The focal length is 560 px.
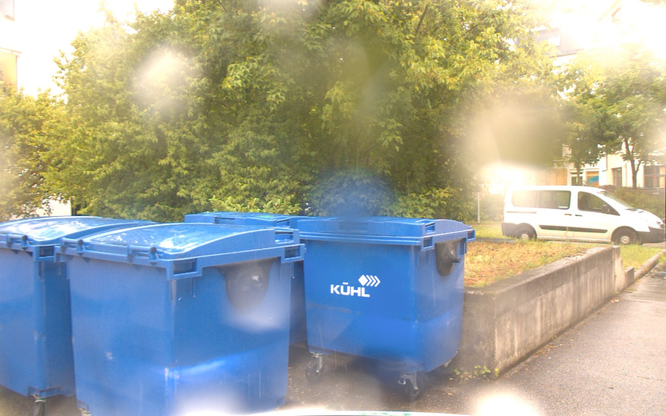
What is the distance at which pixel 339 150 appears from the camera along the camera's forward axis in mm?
9488

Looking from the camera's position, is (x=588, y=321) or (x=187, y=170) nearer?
(x=588, y=321)

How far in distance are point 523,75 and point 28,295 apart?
901 centimetres

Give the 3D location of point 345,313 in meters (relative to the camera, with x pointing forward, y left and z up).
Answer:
(4.39, -0.06, -0.81)

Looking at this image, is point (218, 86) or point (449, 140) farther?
point (449, 140)

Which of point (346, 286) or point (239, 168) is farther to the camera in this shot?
point (239, 168)

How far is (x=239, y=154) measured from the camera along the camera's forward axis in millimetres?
8420

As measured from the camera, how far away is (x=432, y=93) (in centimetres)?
871

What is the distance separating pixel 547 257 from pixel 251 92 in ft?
14.4

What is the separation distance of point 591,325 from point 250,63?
538cm

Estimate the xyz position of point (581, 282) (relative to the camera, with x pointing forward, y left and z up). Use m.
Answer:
(6.91, -3.00, -0.91)

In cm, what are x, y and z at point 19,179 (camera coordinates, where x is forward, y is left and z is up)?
(1189, 678, 50)

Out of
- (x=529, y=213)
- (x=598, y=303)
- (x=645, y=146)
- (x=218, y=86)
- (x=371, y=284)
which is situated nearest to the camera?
(x=371, y=284)

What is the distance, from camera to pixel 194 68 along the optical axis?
8340 mm

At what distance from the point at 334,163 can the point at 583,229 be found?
11.0 metres

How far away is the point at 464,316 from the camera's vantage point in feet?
15.1

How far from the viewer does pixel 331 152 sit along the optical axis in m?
9.41

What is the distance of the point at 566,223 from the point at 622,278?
346 inches

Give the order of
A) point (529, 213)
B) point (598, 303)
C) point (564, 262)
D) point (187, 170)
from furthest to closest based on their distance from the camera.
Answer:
1. point (529, 213)
2. point (187, 170)
3. point (598, 303)
4. point (564, 262)

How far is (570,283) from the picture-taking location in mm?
6336

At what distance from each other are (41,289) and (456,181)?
7.32 metres

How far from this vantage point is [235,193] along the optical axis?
332 inches

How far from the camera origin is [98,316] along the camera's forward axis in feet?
10.5
